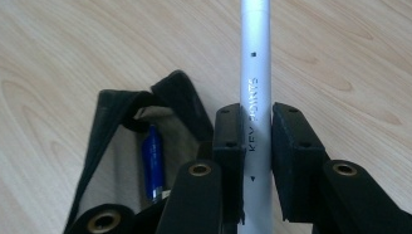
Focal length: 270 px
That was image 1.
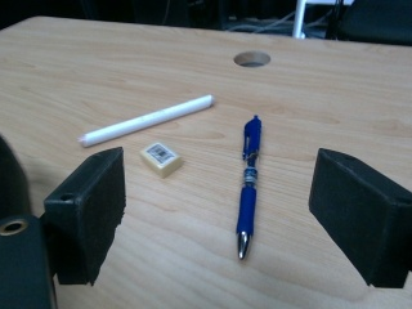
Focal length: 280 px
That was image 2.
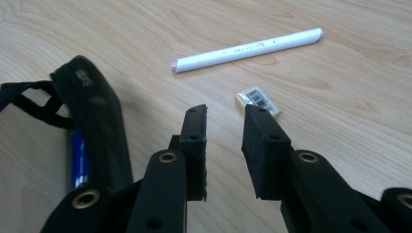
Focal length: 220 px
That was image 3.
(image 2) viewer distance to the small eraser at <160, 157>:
23.7 centimeters
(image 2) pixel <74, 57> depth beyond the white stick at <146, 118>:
15.7 centimeters
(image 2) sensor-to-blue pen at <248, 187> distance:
21.1 centimeters
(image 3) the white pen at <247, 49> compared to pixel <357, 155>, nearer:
Pixel <357, 155>
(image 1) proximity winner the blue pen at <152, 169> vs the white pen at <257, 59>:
The white pen
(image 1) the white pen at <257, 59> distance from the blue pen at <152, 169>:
15.4 centimeters
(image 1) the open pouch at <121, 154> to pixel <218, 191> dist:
19.1 centimeters
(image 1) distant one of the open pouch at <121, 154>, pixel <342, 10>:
Pixel <342, 10>
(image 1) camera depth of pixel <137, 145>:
24.1 centimeters
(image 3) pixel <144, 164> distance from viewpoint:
17.4 centimeters
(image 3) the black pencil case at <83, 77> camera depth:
14.0 centimeters
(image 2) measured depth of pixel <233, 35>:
45.3 centimeters
